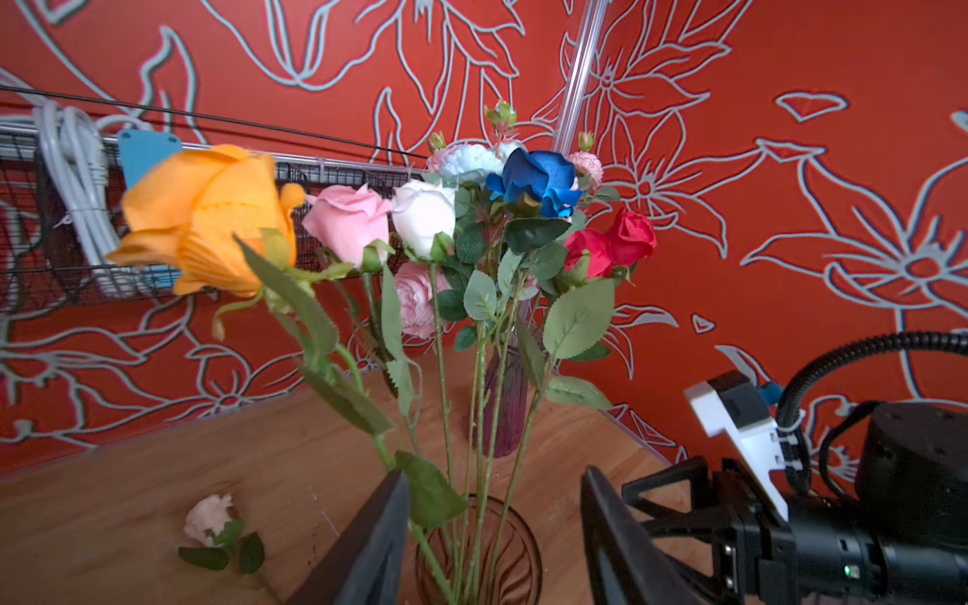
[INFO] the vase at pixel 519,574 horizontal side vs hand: right
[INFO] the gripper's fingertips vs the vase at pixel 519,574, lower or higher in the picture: higher
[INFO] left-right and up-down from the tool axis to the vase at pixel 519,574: 0.9 in to the right and 8.7 in down
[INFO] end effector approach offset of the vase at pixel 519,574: 3.3 in
